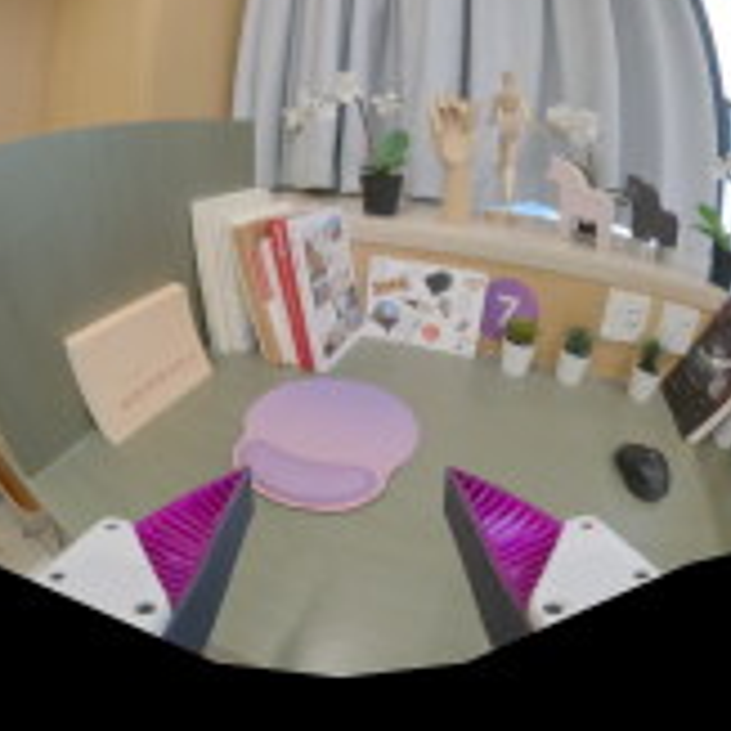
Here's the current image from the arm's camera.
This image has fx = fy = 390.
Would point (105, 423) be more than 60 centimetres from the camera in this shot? No
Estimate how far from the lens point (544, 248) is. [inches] Around 22.8 inches.
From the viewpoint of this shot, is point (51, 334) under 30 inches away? Yes
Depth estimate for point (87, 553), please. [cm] Approximately 7.6 centimetres.
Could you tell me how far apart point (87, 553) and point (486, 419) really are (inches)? Best guess: 20.8 inches.
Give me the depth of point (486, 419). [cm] About 54.3 centimetres.
